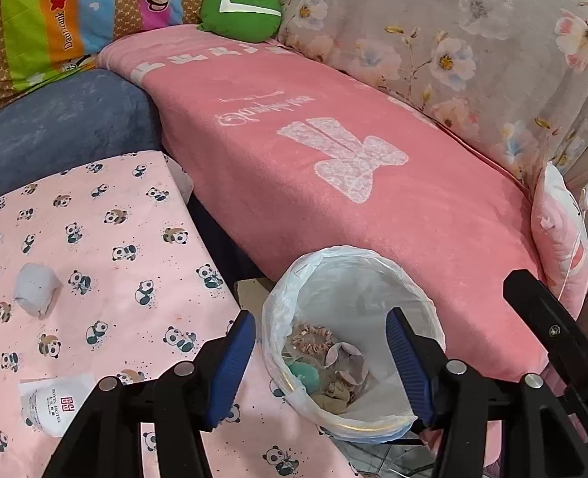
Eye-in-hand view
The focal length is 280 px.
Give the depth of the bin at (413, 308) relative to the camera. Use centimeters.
39.2
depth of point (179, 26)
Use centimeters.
80.7
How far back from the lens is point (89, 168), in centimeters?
38.3
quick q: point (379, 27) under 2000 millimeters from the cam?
Yes
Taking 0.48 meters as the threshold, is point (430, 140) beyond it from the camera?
Yes
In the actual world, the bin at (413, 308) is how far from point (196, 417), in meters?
0.393
